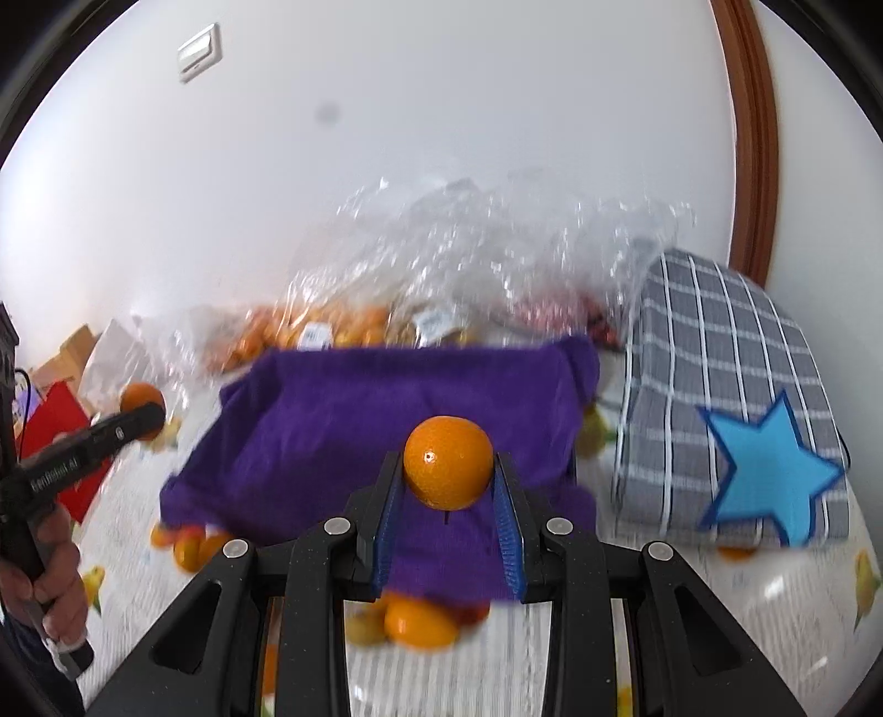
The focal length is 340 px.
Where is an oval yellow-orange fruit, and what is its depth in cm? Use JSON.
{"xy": [448, 454], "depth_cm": 10.5}
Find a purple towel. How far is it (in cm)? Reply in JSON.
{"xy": [304, 432], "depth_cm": 30.7}
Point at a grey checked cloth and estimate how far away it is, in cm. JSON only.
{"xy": [709, 342], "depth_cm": 25.3}
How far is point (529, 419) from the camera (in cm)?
27.8
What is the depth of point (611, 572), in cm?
6.2
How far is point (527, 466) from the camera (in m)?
0.24
